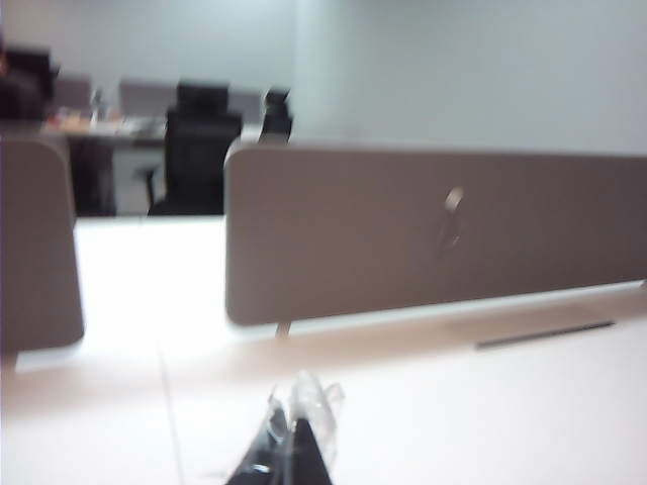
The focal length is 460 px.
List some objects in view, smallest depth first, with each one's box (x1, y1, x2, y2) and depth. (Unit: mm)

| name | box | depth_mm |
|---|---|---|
| gray desk divider | [0, 135, 84, 355] | 600 |
| gray desk divider | [225, 146, 647, 325] | 732 |
| black office chair | [145, 108, 243, 215] | 2785 |
| black office chair | [261, 90, 293, 141] | 3452 |
| gray desk divider | [53, 74, 92, 111] | 3592 |
| clear bottle | [90, 88, 106, 124] | 3707 |
| gray desk divider | [119, 79, 176, 118] | 3739 |
| gray desk divider | [228, 90, 262, 124] | 4003 |

